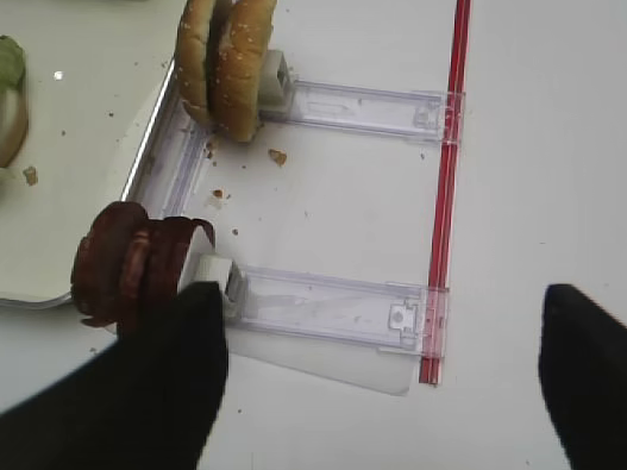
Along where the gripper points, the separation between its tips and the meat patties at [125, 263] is 14.1 cm.
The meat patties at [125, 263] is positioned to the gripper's left.
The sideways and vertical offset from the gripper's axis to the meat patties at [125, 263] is 12.1 cm left and 6.9 cm down.
